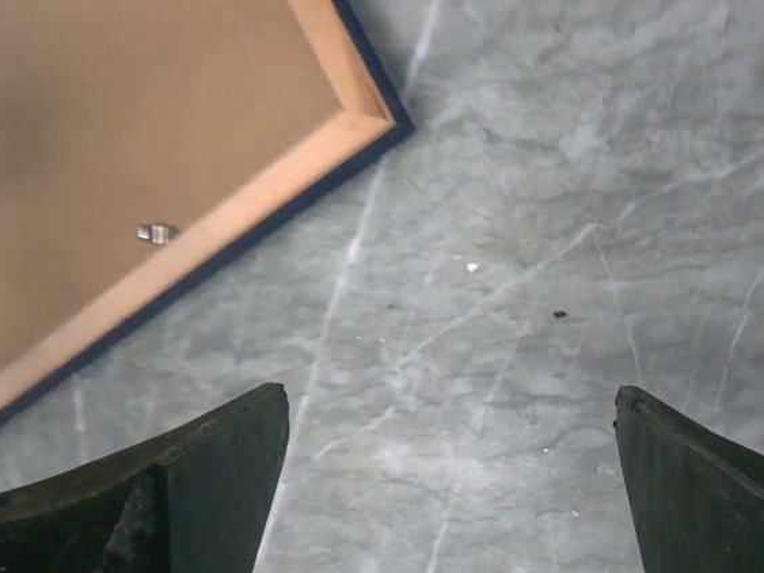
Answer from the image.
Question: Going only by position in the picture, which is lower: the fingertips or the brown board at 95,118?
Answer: The fingertips.

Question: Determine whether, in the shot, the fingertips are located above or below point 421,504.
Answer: Above.

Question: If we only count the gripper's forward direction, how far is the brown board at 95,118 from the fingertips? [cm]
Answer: Roughly 15.1 cm.

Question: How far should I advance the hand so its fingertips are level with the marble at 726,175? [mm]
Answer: Roughly 76 mm.

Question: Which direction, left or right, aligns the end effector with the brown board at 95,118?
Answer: Left.

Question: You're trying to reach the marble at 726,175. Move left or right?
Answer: Right.

